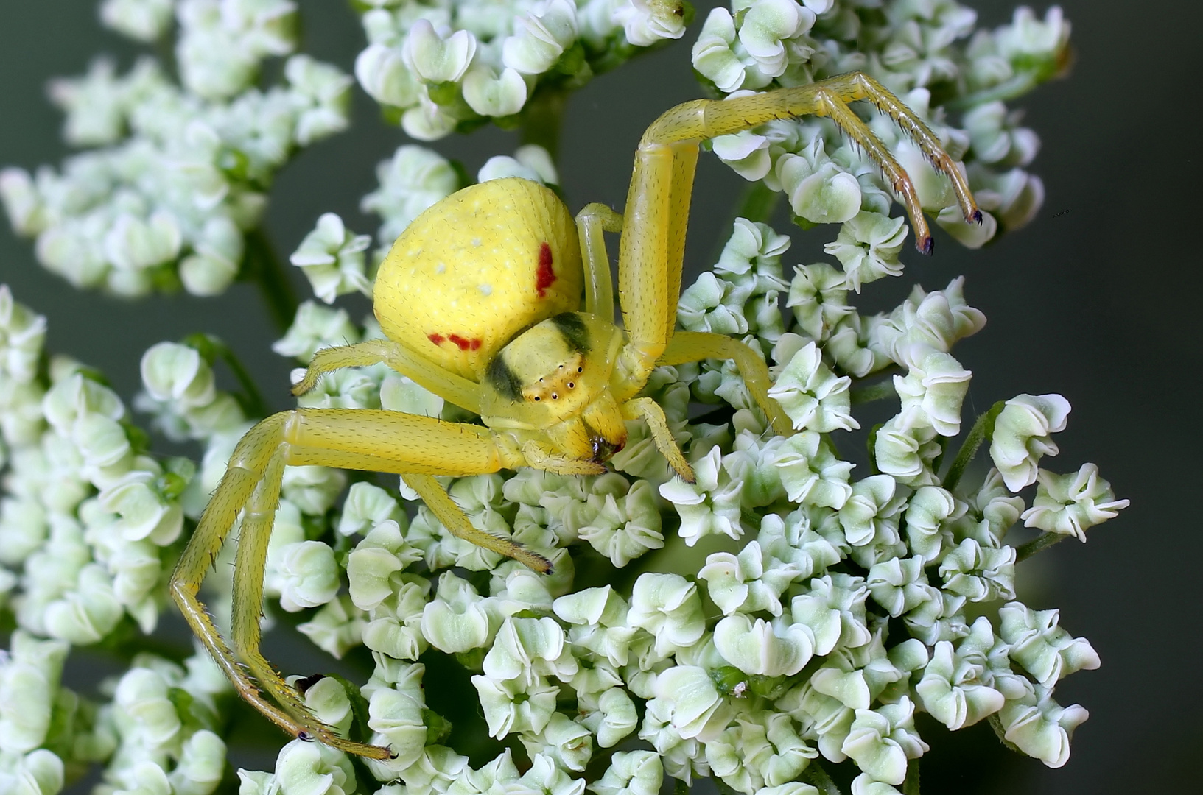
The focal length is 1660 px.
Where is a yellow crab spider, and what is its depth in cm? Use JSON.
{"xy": [514, 356], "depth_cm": 3.7}
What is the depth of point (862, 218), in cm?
3.5
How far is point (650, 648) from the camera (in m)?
0.034
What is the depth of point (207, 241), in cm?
4.2
